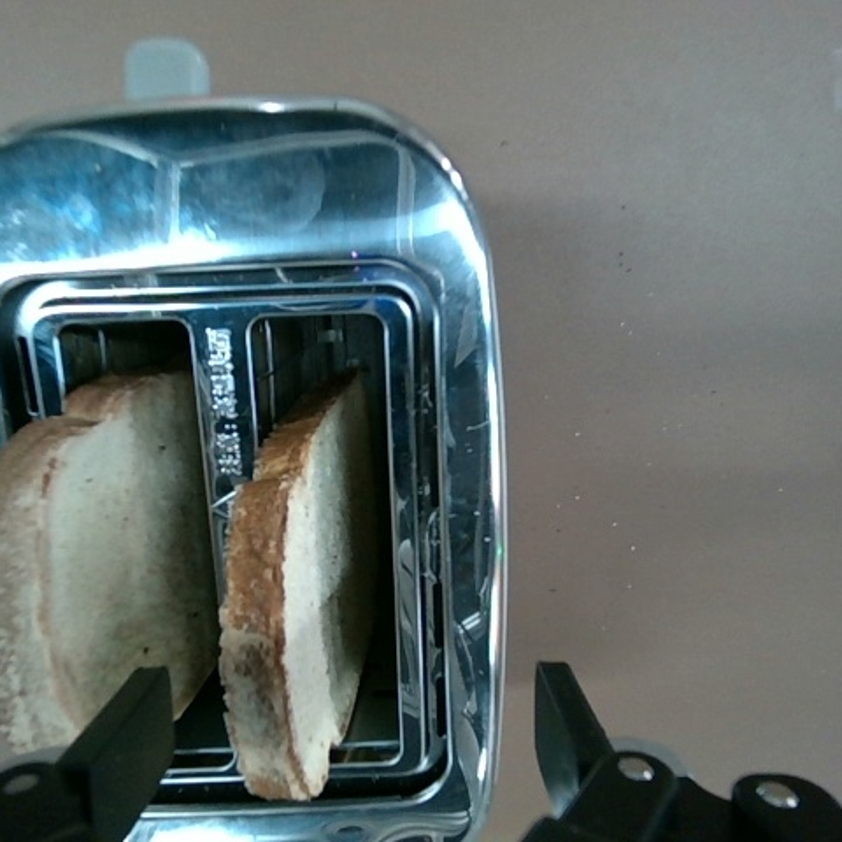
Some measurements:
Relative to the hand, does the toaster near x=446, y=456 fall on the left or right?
Easy: right.
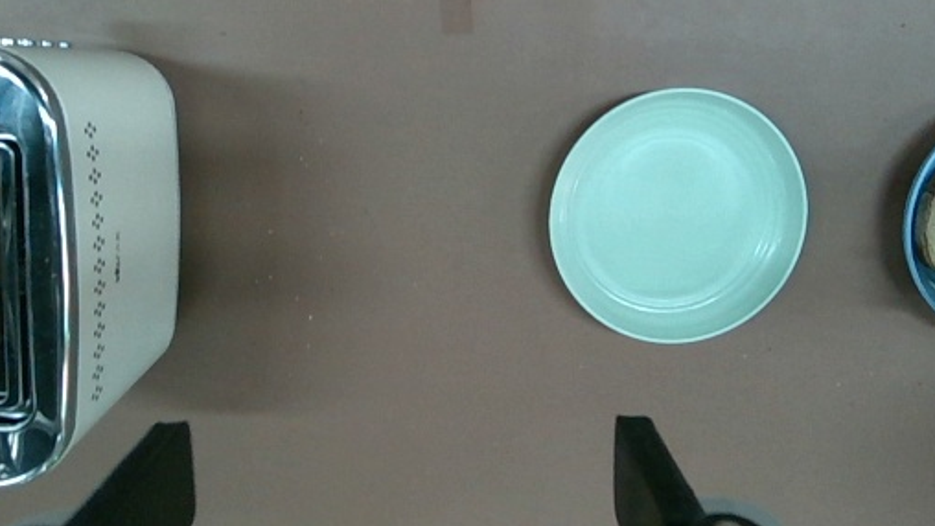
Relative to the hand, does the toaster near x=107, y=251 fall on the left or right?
Easy: left.
